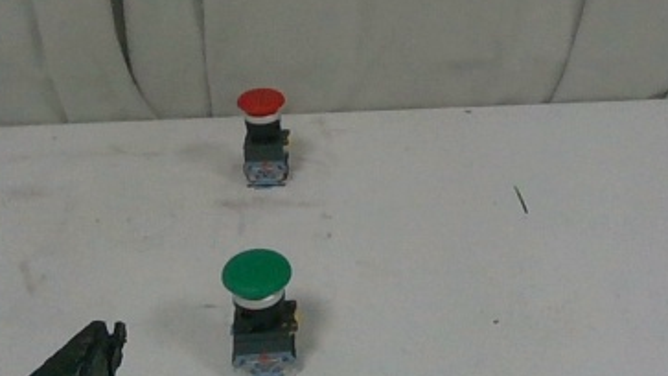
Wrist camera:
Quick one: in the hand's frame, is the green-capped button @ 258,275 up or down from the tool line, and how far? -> down: 18.6 cm
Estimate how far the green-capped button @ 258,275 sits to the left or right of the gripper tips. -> left: 4.7 cm
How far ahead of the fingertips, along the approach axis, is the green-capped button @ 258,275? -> 24.0 cm
